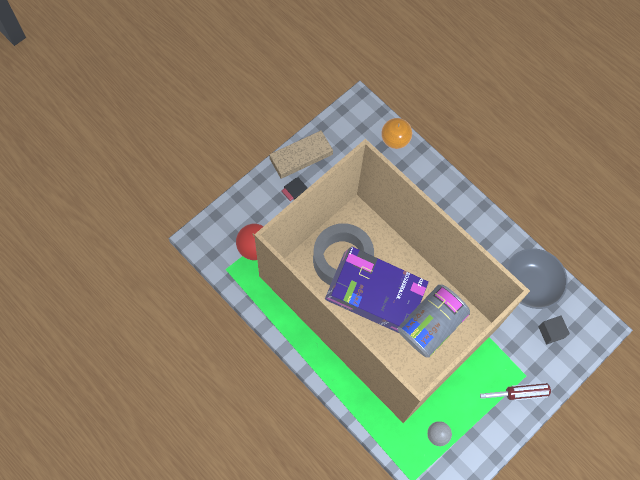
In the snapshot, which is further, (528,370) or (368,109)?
(368,109)

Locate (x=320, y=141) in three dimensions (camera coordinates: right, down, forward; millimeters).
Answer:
(1, -196, 1712)

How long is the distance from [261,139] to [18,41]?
78.7 centimetres

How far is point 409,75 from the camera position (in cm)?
255.7

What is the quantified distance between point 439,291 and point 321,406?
83.4 centimetres

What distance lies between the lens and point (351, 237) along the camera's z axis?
1625mm

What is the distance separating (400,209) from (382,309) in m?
0.191

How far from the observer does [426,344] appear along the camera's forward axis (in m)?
1.444

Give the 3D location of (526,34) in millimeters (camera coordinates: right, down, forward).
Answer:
(628, -625, 2620)

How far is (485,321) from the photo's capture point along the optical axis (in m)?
1.607

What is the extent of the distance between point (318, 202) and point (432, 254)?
0.789 ft

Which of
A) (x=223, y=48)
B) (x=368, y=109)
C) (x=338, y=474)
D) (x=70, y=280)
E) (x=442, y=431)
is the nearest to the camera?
(x=442, y=431)

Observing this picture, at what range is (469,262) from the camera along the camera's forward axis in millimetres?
1493

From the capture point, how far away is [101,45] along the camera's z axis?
8.408ft

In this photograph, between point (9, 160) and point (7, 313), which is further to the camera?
point (9, 160)

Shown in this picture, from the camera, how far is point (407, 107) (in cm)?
251.8

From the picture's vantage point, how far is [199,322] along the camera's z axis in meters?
2.271
